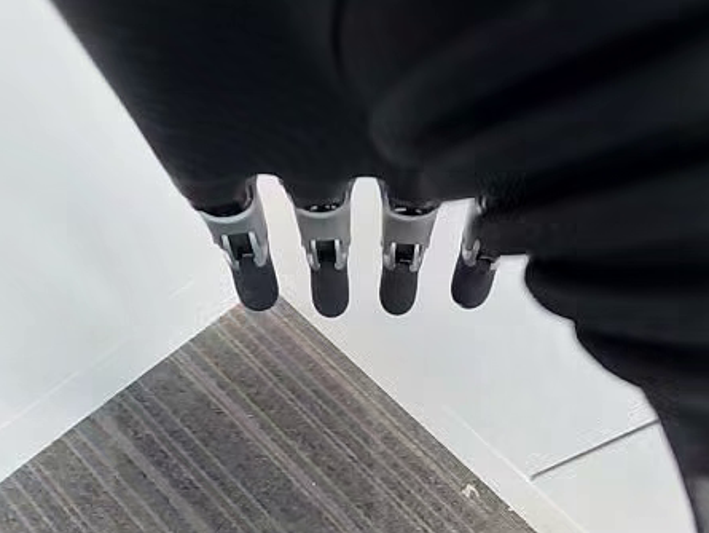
What distance separates the spot at pixel (314, 83) from the camera? Roughly is fine.

About 3 inches.

Please tell me whether the spot at pixel (555, 474) or the spot at pixel (341, 454) is farther from the camera.

The spot at pixel (341, 454).

Estimate the real-world distance between the spot at pixel (556, 479) and the spot at pixel (70, 474). Roughly is fine.

About 22 inches.

How far does the camera sit from the spot at pixel (70, 474)? Roughly is fine.

About 23 inches.

Is the spot at pixel (90, 213) farther from the camera than the spot at pixel (86, 380), or is it the other way around?

The spot at pixel (86, 380).

Find the depth of the spot at pixel (556, 479). Roughly is fine.

About 18 inches.

